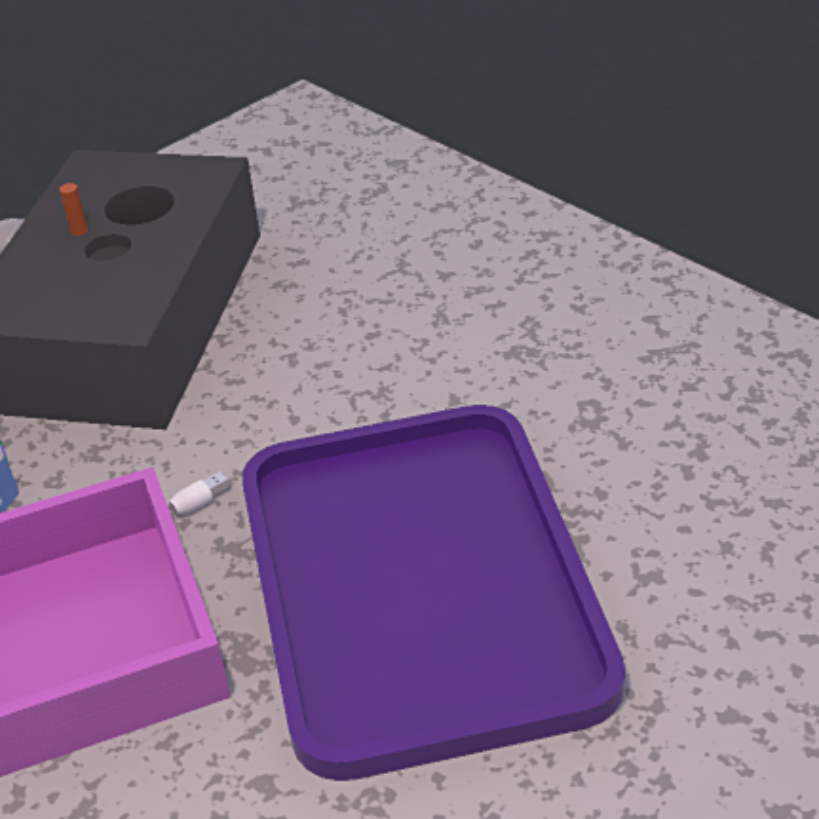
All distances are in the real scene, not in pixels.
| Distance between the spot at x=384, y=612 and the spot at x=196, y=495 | 13 centimeters |
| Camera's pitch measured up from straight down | 49° |
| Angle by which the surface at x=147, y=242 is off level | 0° |
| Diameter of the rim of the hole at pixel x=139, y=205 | 4 centimeters |
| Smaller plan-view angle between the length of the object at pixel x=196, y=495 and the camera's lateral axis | 38° |
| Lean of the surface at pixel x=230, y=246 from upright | 0° |
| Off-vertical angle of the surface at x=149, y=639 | 90° |
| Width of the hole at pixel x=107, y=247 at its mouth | 3 centimeters |
